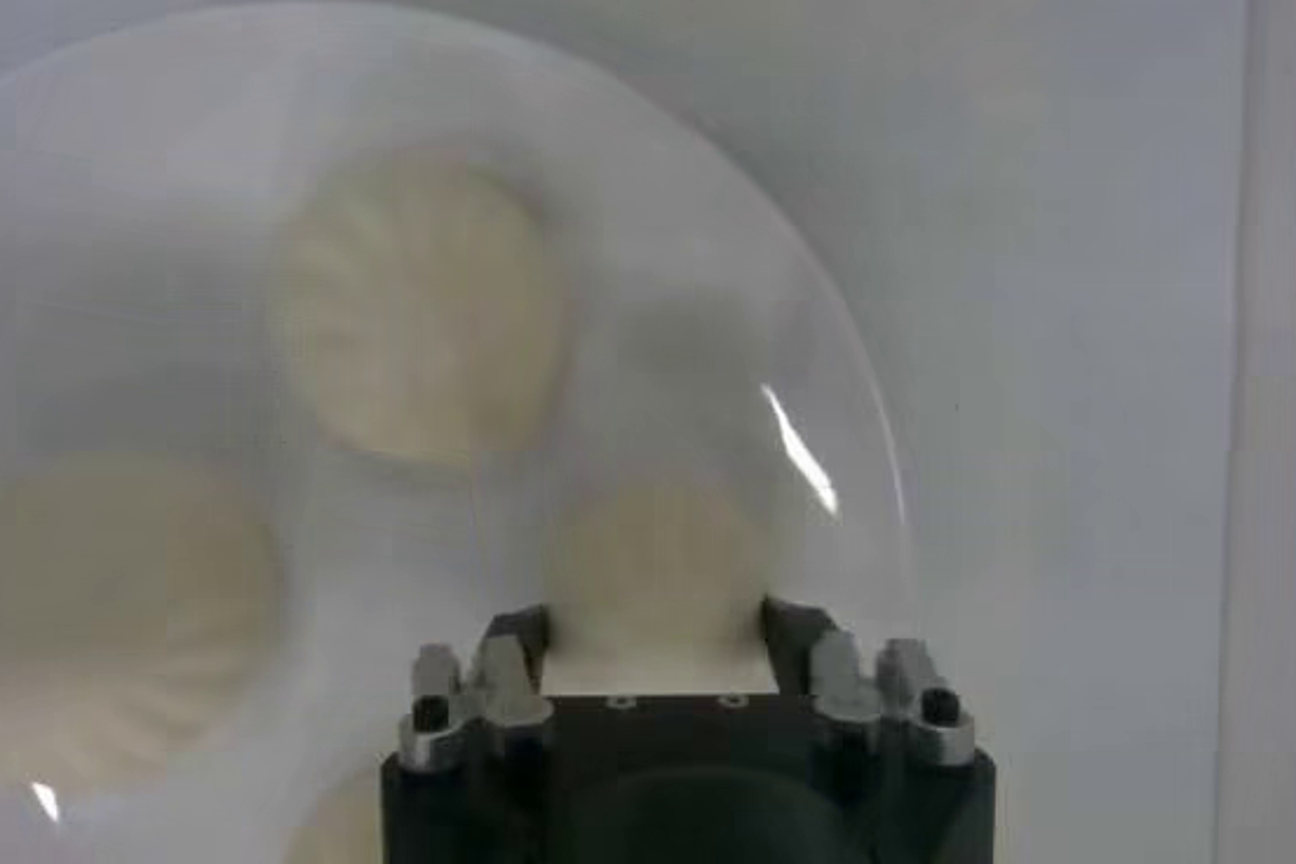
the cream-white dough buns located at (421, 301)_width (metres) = 0.083
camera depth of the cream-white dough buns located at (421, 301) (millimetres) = 224
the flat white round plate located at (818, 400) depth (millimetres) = 252
